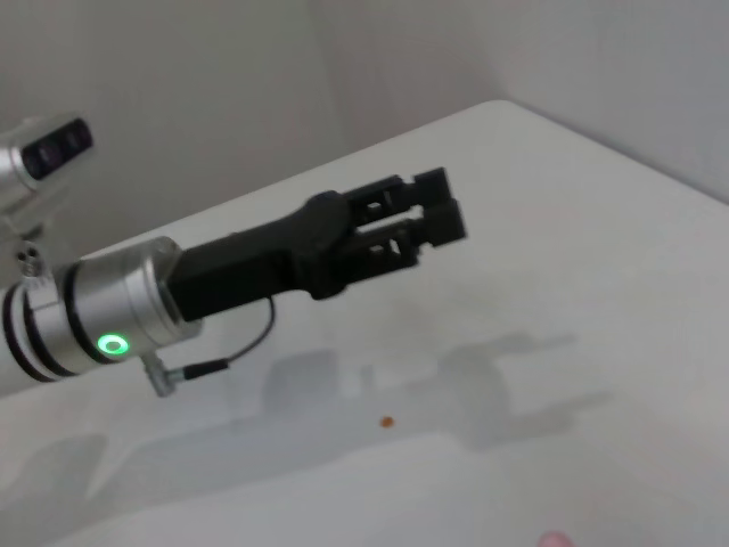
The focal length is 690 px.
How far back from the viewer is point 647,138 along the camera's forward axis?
22.71 inches

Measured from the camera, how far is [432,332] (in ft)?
1.612

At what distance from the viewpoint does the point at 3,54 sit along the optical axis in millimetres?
1021

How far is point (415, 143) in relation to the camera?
0.767 m

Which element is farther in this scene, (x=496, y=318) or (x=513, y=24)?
(x=513, y=24)

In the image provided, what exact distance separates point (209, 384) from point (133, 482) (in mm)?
87

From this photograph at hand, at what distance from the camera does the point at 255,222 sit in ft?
2.324

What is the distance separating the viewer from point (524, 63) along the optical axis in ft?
2.312

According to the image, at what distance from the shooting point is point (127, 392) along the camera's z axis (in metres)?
0.529

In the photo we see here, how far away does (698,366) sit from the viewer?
0.405m

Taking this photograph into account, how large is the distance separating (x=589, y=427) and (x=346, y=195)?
188mm

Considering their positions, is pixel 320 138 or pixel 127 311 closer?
pixel 127 311

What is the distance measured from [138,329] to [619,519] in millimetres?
256

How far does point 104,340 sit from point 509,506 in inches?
8.89

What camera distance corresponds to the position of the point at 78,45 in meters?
1.050

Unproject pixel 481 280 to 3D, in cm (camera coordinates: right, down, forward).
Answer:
(8.3, 0.4, 52.5)

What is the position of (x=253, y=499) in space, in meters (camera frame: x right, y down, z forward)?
(-0.070, 0.133, 0.409)

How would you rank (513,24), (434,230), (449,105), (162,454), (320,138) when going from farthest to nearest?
(320,138) > (449,105) > (513,24) > (162,454) > (434,230)

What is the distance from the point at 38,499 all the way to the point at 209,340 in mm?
163

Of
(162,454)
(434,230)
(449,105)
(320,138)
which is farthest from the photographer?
(320,138)

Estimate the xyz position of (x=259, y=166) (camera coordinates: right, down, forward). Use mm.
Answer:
(-204, -195, 1247)

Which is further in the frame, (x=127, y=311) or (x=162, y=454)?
(x=162, y=454)

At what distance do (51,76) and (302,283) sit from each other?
2.971 ft
